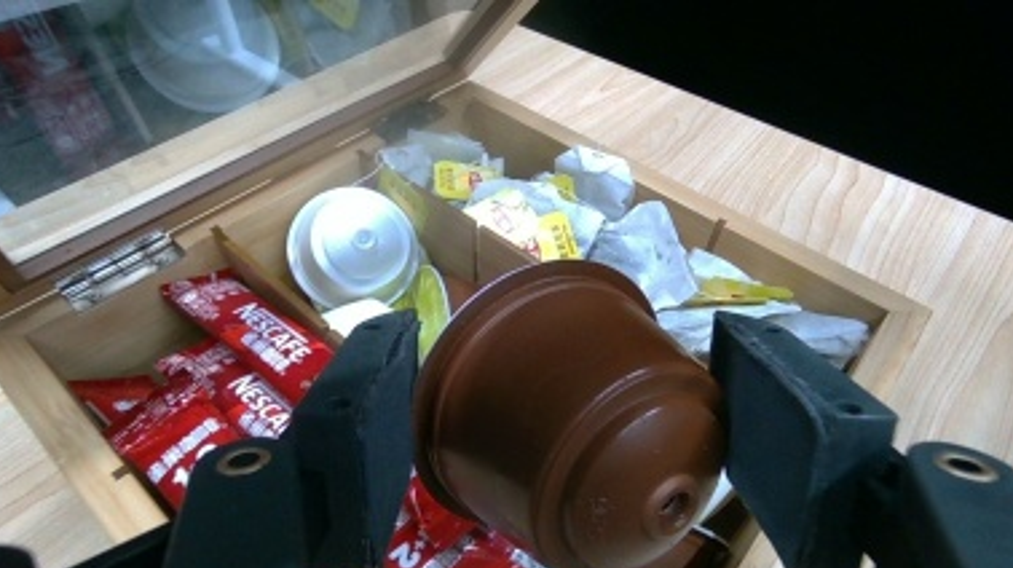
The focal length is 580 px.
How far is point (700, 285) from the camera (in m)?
0.217
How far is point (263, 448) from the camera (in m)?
0.066
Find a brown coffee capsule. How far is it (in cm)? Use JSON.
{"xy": [572, 435], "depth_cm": 6.8}
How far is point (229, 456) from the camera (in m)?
0.065
